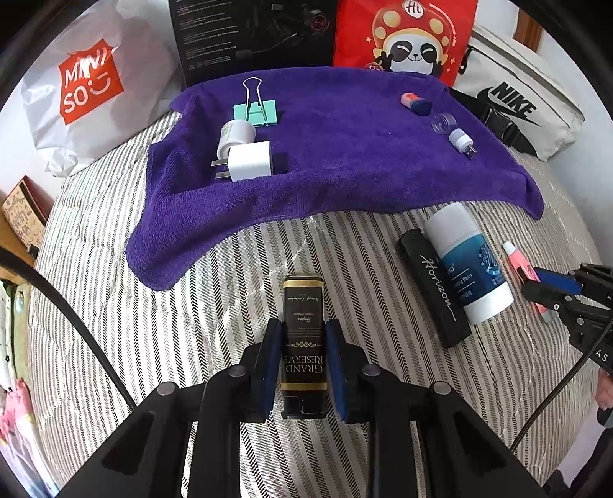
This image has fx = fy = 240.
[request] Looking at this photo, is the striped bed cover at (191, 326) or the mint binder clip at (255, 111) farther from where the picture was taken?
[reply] the mint binder clip
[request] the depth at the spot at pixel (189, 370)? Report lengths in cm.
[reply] 11.4 cm
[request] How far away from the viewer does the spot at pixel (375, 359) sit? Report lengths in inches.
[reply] 4.7 in
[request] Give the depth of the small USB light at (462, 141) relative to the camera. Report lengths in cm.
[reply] 18.4 cm
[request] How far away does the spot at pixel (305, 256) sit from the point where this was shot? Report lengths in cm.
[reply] 14.6 cm
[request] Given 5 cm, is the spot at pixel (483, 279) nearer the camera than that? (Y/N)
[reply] N
